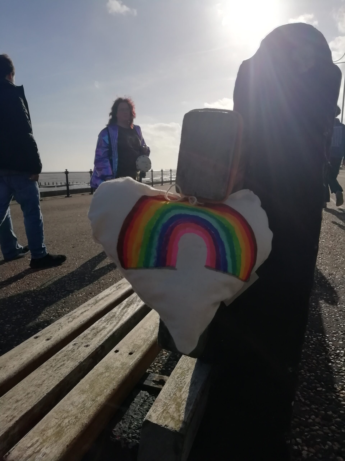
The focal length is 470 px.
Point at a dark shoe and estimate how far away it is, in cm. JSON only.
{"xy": [47, 261], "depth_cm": 395.5}
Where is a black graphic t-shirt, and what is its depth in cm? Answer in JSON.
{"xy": [127, 152], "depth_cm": 424.3}
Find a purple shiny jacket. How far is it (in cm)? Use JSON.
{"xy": [108, 156], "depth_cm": 415.6}
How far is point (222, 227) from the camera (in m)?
1.879
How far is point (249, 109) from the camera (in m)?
2.107
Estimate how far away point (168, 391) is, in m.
2.100
